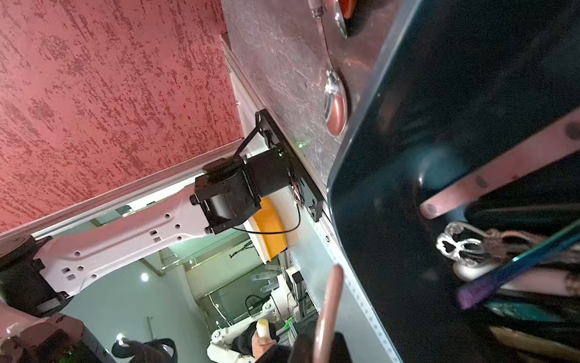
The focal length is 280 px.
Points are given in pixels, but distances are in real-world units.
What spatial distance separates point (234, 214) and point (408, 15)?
36.2 cm

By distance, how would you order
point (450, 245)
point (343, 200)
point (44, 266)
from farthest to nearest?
point (44, 266), point (343, 200), point (450, 245)

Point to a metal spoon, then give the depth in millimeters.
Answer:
(335,95), 240 millimeters

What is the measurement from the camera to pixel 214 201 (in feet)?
1.29

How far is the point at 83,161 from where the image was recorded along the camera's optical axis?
26.66 inches

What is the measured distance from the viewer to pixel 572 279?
0.319ft

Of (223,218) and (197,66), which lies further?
(197,66)

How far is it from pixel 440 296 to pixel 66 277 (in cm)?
43.2

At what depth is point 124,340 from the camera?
20.6 cm

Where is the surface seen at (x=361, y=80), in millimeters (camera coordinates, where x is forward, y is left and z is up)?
(210, -55, 70)

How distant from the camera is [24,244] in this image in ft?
1.23

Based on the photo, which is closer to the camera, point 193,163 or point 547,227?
point 547,227

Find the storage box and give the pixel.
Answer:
(444,95)

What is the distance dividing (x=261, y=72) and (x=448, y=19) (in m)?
0.39

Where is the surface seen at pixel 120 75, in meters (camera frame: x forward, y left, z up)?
(0.586, 0.321, 0.188)

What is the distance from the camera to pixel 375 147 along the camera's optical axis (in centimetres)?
13.6

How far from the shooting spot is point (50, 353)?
0.18m

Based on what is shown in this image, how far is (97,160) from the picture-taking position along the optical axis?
689 millimetres

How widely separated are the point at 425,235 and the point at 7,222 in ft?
2.91
